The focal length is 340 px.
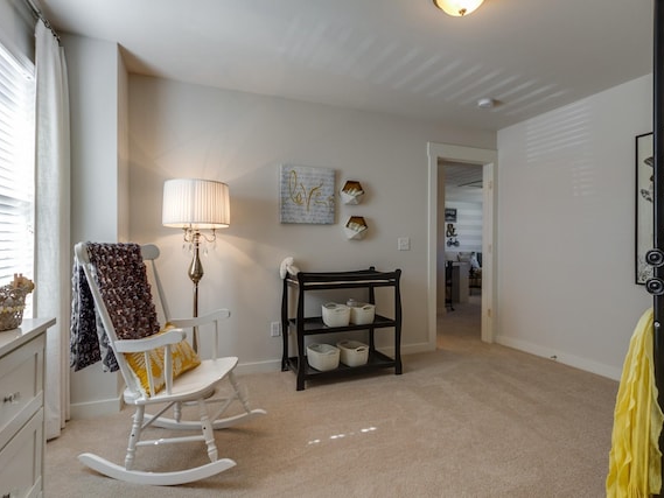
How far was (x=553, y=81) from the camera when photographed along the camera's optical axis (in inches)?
103

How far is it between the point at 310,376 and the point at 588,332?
2.37 metres

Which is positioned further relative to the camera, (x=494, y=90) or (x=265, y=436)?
(x=494, y=90)

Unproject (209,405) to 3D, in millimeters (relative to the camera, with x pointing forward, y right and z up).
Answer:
(2208, -787, -1006)

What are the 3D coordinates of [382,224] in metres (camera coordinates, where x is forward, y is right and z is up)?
(3.25, 0.48, 0.23)

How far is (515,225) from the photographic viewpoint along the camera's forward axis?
11.6ft

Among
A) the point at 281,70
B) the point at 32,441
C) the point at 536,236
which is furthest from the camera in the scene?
the point at 536,236

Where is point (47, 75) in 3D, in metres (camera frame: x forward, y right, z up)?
(1.82, -1.51, 0.92)

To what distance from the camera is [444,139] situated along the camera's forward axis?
11.5 ft

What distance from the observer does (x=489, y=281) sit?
3.74m

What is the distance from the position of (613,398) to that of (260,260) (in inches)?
106

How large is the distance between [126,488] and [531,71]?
3.40 meters

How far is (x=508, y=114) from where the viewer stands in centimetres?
325

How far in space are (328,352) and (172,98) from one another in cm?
225

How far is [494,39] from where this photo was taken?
207cm

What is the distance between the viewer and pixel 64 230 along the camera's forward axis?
1939 mm

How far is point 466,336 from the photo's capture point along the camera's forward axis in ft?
13.2

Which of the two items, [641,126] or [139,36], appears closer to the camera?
[139,36]

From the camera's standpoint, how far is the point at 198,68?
241cm

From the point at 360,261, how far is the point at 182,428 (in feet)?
6.18

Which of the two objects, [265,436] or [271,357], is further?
[271,357]

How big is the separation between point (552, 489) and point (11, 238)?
277cm

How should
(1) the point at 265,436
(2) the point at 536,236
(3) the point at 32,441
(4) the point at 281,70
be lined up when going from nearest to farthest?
1. (3) the point at 32,441
2. (1) the point at 265,436
3. (4) the point at 281,70
4. (2) the point at 536,236
